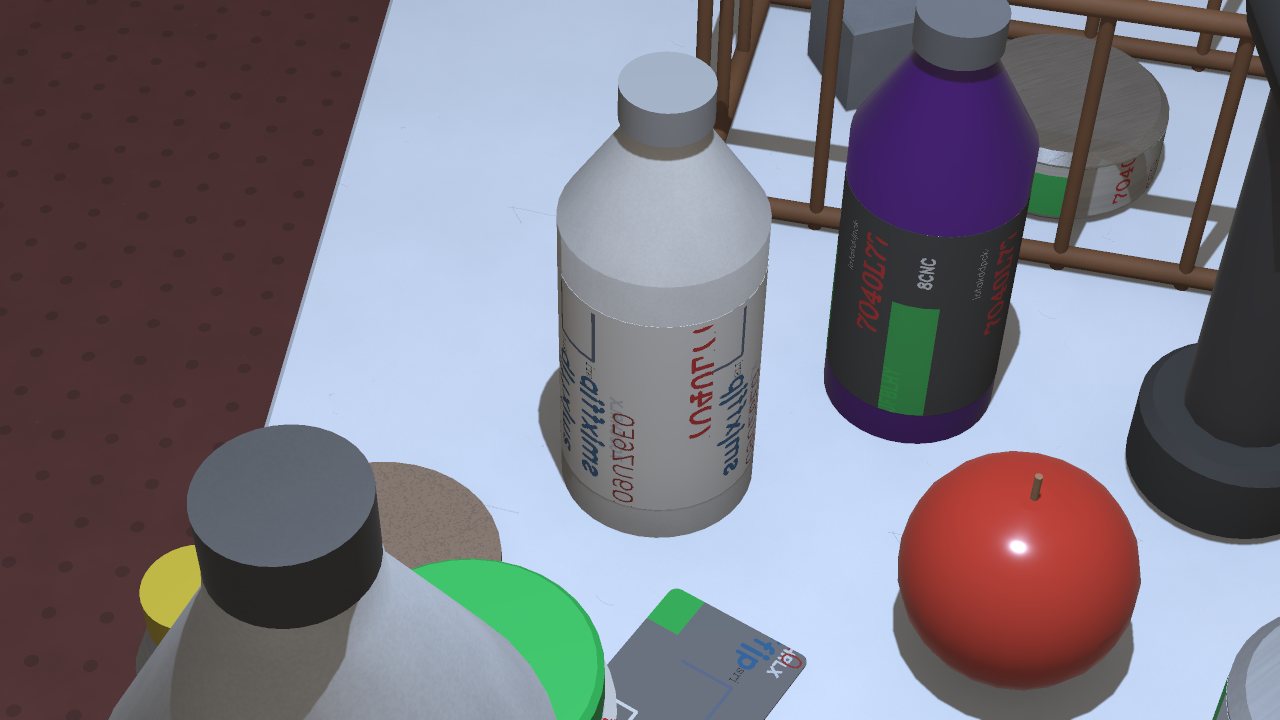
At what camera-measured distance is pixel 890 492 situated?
2.456 feet

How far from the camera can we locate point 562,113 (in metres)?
0.89

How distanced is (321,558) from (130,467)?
1477 mm

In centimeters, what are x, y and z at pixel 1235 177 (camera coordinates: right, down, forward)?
(24.6, -7.6, 87.1)

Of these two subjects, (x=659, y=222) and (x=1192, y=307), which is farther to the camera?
(x=1192, y=307)

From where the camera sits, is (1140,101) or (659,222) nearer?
(659,222)

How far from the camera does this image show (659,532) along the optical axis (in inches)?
28.76

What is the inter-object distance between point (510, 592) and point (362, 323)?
0.26 m

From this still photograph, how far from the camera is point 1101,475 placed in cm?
75.5

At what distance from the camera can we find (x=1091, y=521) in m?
0.65

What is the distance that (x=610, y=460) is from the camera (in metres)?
0.71

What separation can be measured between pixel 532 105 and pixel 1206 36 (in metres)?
0.29

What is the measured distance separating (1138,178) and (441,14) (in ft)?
1.04

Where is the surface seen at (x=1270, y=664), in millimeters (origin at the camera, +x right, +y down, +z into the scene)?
(169, 81, 563)

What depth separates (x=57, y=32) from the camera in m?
2.17

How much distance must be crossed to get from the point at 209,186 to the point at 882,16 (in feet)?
4.06

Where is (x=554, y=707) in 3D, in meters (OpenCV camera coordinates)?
(-0.022, 0.090, 0.545)

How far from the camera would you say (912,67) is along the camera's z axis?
67.8 cm

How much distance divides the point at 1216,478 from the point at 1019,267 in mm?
148

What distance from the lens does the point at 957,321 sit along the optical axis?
2.367 ft

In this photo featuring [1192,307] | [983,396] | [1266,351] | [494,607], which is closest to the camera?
[494,607]

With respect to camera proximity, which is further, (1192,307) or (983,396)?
(1192,307)

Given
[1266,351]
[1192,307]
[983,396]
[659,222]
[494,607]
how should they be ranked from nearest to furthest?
[494,607], [659,222], [1266,351], [983,396], [1192,307]
